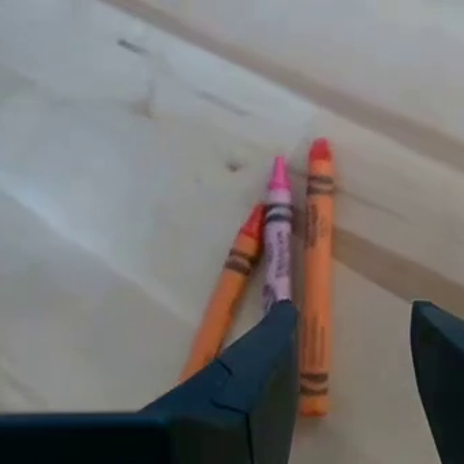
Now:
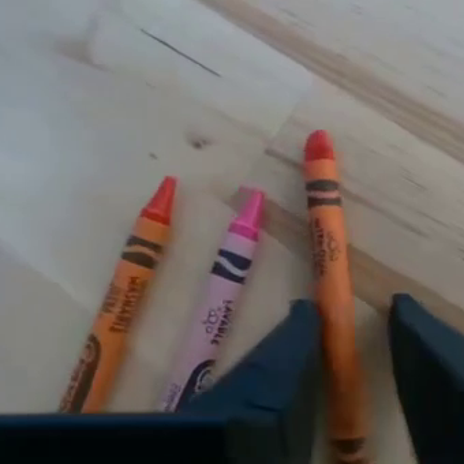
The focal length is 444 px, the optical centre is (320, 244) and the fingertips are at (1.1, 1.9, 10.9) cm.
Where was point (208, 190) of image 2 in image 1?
[241, 202]
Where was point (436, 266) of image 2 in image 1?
[426, 247]
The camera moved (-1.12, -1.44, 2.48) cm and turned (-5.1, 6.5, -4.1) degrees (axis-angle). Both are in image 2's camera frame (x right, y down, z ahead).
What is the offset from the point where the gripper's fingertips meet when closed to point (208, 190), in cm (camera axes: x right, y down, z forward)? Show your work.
Same point in image 1: (241, 202)
Lens distortion: small
Corrected for the turn = (241, 202) rotated by (5.1, -6.5, 4.1) degrees = (191, 152)
Shift in y = 152 - 190 = -38 px
Pixels from centre = 152 - 244 = -92 px
Depth = (focal length * move down - pixels from centre * move ahead) / shift = (444 * (-1.44) - (-92) * 2.48) / (-38) = (-639.36 - (-228.16)) / (-38) = -411.2 / (-38) = 10.8 cm
Right of the camera = (x - centre x) * depth / focal length = (208 - 320) * 10.8 / 444 = -2.7 cm
Down from the camera = (y - centre y) * depth / focal length = (190 - 244) * 10.8 / 444 = -1.3 cm
From the fingertips = (right, down, depth) - fingertips = (-2.7, -1.3, 10.8) - (1.1, 1.9, 10.9) = (-3.8, -3.2, -0.1) cm
Is that point where the fingertips would close? no
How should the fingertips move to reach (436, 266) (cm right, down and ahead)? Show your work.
Same point in image 1: (426, 247)
Lens distortion: small
Corrected for the turn = (426, 247) rotated by (5.1, -6.5, 4.1) degrees = (375, 213)
Shift in x = 375 - 436 = -61 px
Pixels from centre = 375 - 320 = 55 px
Depth = (focal length * move right - pixels from centre * move ahead) / shift = (444 * (-1.12) - 55 * 2.48) / (-61) = (-497.28 - 136.4) / (-61) = -633.68 / (-61) = 10.4 cm
Right of the camera = (x - centre x) * depth / focal length = (436 - 320) * 10.4 / 444 = 2.7 cm
Down from the camera = (y - centre y) * depth / focal length = (266 - 244) * 10.4 / 444 = 0.5 cm
From the fingertips = (right, down, depth) - fingertips = (2.7, 0.5, 10.4) - (1.1, 1.9, 10.9) = (1.6, -1.4, -0.5) cm
Is that point where the fingertips would close? maybe
